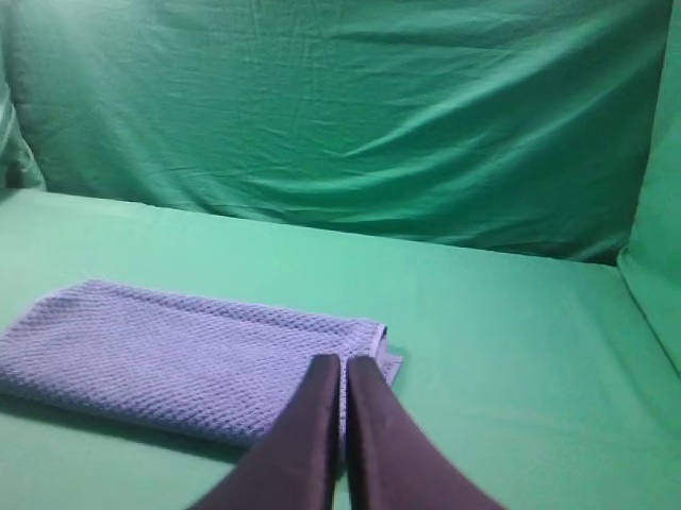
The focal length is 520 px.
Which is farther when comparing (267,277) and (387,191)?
(387,191)

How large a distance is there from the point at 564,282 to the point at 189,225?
0.60 metres

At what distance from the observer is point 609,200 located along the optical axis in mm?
761

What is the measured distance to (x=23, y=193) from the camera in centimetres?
103.0

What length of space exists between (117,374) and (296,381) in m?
0.18

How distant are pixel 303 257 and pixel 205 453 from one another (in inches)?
14.40

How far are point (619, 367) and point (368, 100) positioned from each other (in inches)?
19.49

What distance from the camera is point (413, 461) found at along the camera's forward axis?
76mm

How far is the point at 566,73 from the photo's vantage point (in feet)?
2.31

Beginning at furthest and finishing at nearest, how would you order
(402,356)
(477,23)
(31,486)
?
(477,23), (402,356), (31,486)

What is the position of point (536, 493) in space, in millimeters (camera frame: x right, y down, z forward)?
(163, 210, 439)

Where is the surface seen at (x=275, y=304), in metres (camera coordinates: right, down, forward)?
(-0.086, 0.083, 0.685)

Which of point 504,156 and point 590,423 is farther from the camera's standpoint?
point 504,156

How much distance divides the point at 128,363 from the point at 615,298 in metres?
0.60

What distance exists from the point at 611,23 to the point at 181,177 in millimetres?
720

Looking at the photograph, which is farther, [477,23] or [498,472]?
[477,23]

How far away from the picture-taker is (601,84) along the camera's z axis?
2.286ft

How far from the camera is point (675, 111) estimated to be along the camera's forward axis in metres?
0.64

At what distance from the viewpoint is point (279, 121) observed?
0.87m

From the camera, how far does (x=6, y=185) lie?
104.3 cm

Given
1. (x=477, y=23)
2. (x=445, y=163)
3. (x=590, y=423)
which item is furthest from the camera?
(x=445, y=163)

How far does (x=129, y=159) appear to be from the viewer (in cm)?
97.5

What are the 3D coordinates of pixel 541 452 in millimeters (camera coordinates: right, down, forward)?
(180, 190, 476)
